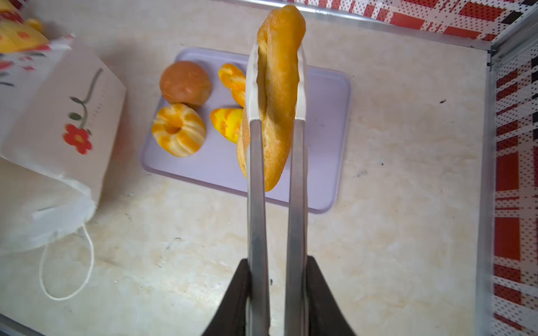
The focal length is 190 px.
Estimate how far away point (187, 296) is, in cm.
31.7
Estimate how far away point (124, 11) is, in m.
0.464
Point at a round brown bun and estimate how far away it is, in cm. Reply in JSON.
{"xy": [185, 83], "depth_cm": 35.1}
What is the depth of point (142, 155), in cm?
36.8
